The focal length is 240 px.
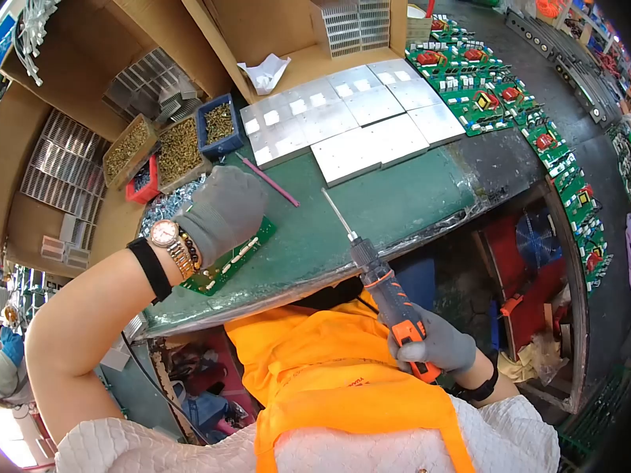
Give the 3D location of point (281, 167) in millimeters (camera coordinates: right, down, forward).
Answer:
(-67, -135, 460)

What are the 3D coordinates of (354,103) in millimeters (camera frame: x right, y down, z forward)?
(83, -272, 441)

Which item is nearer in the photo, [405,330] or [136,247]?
[136,247]

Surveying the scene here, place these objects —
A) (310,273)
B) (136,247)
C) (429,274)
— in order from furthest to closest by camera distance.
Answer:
1. (429,274)
2. (310,273)
3. (136,247)

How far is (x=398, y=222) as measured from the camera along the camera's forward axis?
1.350 ft

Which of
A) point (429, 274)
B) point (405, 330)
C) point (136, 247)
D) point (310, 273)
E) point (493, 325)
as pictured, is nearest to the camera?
point (136, 247)

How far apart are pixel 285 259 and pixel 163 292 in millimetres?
240

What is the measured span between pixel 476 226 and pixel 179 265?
1328 millimetres

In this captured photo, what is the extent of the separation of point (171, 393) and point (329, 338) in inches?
16.48

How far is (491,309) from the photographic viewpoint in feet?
2.915

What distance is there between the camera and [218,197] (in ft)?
0.821

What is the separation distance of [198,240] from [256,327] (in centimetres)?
37.4

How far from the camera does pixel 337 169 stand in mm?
420

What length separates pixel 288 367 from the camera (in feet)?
1.341

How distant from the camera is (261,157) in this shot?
0.445 meters

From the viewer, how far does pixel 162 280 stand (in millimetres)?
206

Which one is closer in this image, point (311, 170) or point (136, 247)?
point (136, 247)

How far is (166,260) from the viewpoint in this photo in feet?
0.682

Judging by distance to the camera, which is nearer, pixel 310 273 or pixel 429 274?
pixel 310 273

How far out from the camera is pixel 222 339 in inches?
31.42

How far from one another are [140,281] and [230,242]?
0.383 ft

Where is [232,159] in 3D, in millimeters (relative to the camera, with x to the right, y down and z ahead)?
(-179, -166, 485)

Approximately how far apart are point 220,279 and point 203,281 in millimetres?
34
